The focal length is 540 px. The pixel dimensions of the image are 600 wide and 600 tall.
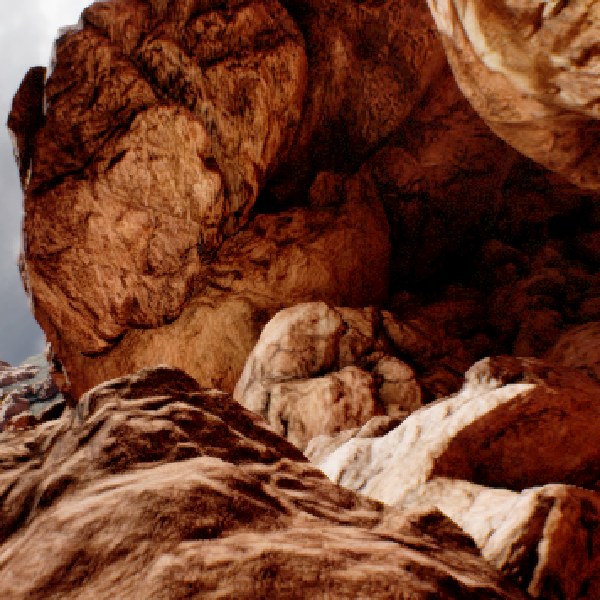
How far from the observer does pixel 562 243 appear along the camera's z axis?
4365 centimetres

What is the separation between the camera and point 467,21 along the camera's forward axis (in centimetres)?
1807

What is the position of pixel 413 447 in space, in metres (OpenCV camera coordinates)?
(2.60, 3.54, 13.12)

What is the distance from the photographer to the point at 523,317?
34.5 metres

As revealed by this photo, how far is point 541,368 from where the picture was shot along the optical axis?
14105mm

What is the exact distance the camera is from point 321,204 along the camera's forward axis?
124ft

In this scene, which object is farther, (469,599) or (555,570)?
(555,570)

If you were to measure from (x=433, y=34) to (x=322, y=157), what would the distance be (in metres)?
8.67

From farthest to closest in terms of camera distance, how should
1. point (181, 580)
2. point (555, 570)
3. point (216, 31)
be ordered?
point (216, 31), point (555, 570), point (181, 580)

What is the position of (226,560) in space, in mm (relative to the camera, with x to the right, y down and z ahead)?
(-1020, 3592, 7056)

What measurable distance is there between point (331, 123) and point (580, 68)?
20357mm

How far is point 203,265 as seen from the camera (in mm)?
32325

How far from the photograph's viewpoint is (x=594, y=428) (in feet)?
42.2

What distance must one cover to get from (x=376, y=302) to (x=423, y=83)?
13.8 metres

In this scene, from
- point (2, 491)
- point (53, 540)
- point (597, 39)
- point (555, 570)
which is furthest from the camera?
point (597, 39)

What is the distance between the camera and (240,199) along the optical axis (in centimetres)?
3093

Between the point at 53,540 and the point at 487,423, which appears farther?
the point at 487,423

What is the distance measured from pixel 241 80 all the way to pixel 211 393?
65.7 feet

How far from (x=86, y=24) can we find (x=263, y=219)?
49.3 feet

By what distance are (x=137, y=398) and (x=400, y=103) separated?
26704 mm

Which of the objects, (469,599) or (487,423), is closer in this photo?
(469,599)

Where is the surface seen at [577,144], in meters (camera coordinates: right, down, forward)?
(8.37, -4.72, 19.06)

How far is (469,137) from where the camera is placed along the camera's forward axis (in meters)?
37.8
